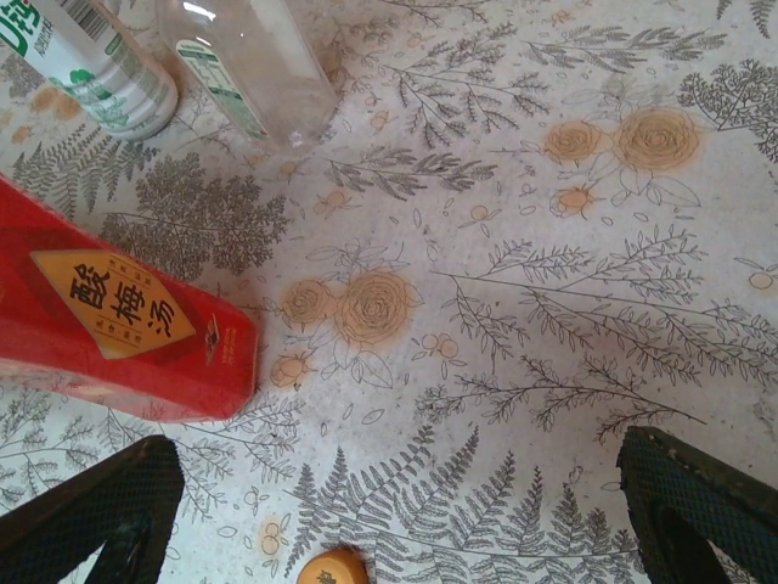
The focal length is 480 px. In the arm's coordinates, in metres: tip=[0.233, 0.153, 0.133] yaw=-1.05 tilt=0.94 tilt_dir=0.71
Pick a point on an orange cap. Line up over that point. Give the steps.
Orange cap: pixel (338, 566)
Where the gripper would land: (475, 491)
Error right in the picture: about -0.059 m
Error up in the picture: about -0.029 m
Picture right, in the arm's axes = (cos(yaw), sin(yaw)) = (cos(-1.05), sin(-1.05)) = (0.498, -0.867)
Picture up, in the arm's axes = (-sin(yaw), cos(yaw)) = (0.867, 0.498)
Move = error right * picture right + error up * picture up = -0.059 * (0.498, -0.867) + (-0.029) * (0.867, 0.498) = (-0.055, 0.037) m
New position = tip + move = (0.233, 0.153) + (-0.055, 0.037) = (0.178, 0.190) m
Distance to move = sqrt((-0.055)^2 + 0.037^2) = 0.066 m
Already lined up (within 0.02 m)? 0.066 >= 0.02, so no
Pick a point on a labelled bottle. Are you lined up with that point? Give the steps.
Labelled bottle: pixel (244, 48)
Where the gripper would land: (475, 491)
Error right in the picture: about -0.090 m
Error up in the picture: about 0.209 m
Picture right, in the arm's axes = (cos(yaw), sin(yaw)) = (cos(-1.05), sin(-1.05)) = (0.498, -0.867)
Picture up, in the arm's axes = (-sin(yaw), cos(yaw)) = (0.867, 0.498)
Move = error right * picture right + error up * picture up = -0.090 * (0.498, -0.867) + 0.209 * (0.867, 0.498) = (0.136, 0.182) m
New position = tip + move = (0.233, 0.153) + (0.136, 0.182) = (0.369, 0.335) m
Distance to move = sqrt(0.136^2 + 0.182^2) = 0.227 m
Lined up (within 0.02 m)? 0.227 >= 0.02, so no
